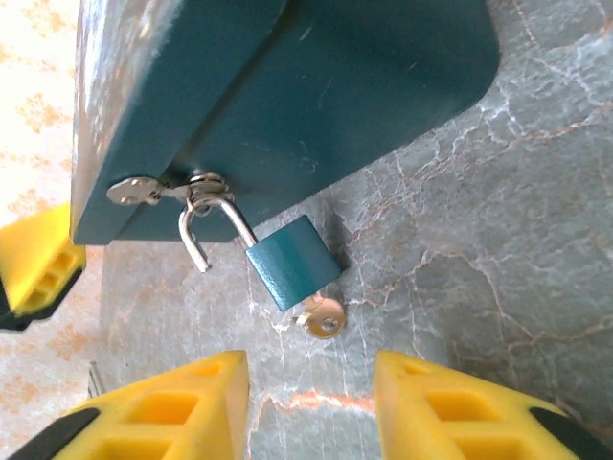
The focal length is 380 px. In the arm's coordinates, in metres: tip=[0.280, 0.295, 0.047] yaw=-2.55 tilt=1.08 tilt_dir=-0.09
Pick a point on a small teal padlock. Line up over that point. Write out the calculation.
Small teal padlock: pixel (292, 261)
Spot straight below the gripper: (395, 353)
Error right in the picture ≈ -0.021 m
Error up in the picture ≈ 0.028 m
Picture right, in the arm's axes = (cos(yaw), sin(yaw)) = (cos(-2.55), sin(-2.55)) = (-0.830, -0.558)
Picture up, in the arm's axes = (-sin(yaw), cos(yaw)) = (0.558, -0.830)
Move = error right × picture right + error up × picture up = -0.021 × (-0.830, -0.558) + 0.028 × (0.558, -0.830) = (0.033, -0.012) m
Goal = tip + move = (0.280, 0.295) + (0.033, -0.012) = (0.313, 0.283) m
Length of the move = √(0.033² + (-0.012)²) = 0.035 m
Lined up already (within 0.02 m)? 0.035 ≥ 0.02, so no
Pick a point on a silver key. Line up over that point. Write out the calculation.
Silver key: pixel (323, 316)
Spot straight below the gripper: (395, 353)
Error right in the picture ≈ -0.025 m
Error up in the picture ≈ 0.009 m
Picture right, in the arm's axes = (cos(yaw), sin(yaw)) = (cos(-2.55), sin(-2.55)) = (-0.830, -0.558)
Picture up, in the arm's axes = (-sin(yaw), cos(yaw)) = (0.558, -0.830)
Move = error right × picture right + error up × picture up = -0.025 × (-0.830, -0.558) + 0.009 × (0.558, -0.830) = (0.026, 0.006) m
Goal = tip + move = (0.280, 0.295) + (0.026, 0.006) = (0.306, 0.301) m
Length of the move = √(0.026² + 0.006²) = 0.027 m
Lined up already (within 0.02 m)? 0.027 ≥ 0.02, so no
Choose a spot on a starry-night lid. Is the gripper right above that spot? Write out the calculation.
Starry-night lid: pixel (316, 86)
Spot straight below the gripper: (395, 353)
Error right in the picture ≈ 0.019 m, after correcting for the viewing angle (in raw pixels, the point is left of the landing spot)
Error up in the picture ≈ 0.063 m
Picture right, in the arm's axes = (cos(yaw), sin(yaw)) = (cos(-2.55), sin(-2.55)) = (-0.830, -0.558)
Picture up, in the arm's axes = (-sin(yaw), cos(yaw)) = (0.558, -0.830)
Move = error right × picture right + error up × picture up = 0.019 × (-0.830, -0.558) + 0.063 × (0.558, -0.830) = (0.019, -0.063) m
Goal = tip + move = (0.280, 0.295) + (0.019, -0.063) = (0.299, 0.232) m
Length of the move = √(0.019² + (-0.063)²) = 0.066 m
Lined up (within 0.02 m)? 0.066 ≥ 0.02, so no
